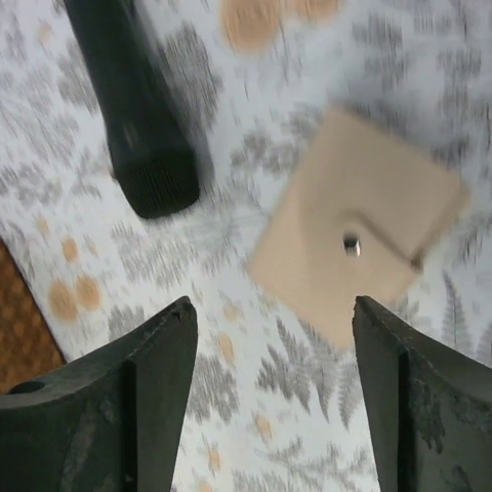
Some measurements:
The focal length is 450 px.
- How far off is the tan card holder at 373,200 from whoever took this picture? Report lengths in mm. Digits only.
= 209
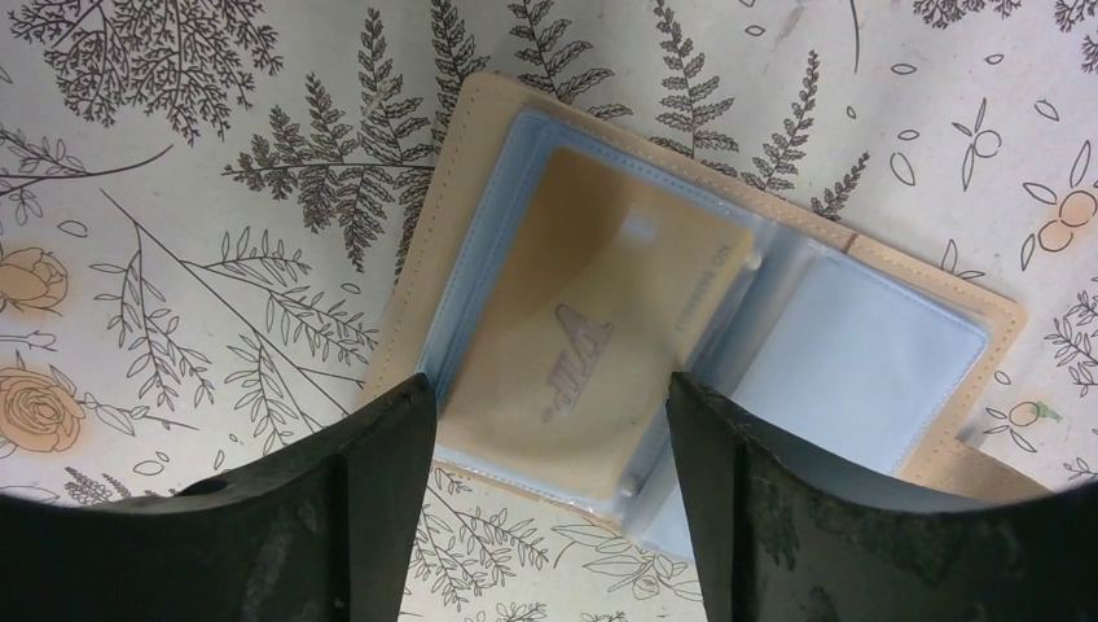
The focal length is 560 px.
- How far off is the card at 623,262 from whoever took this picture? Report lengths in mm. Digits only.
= 139
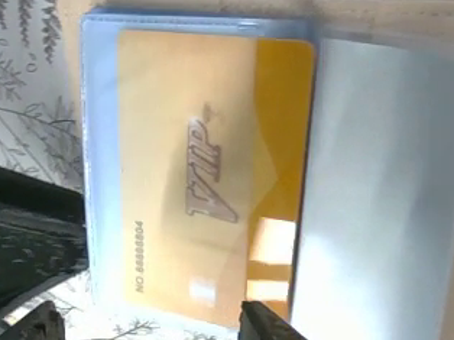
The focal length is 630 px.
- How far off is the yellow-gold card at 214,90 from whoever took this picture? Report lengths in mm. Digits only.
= 164
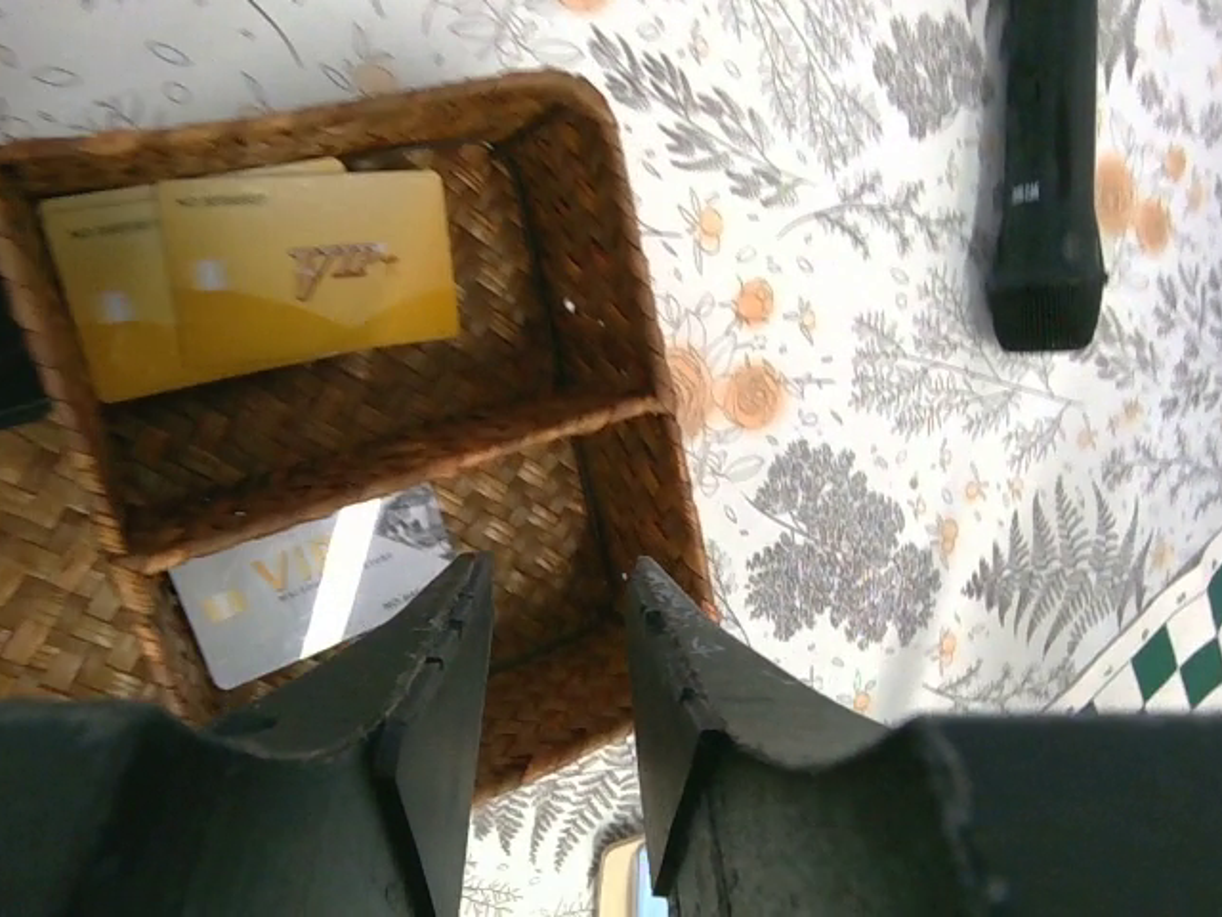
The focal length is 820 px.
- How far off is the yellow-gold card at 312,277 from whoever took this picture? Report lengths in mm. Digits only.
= 253
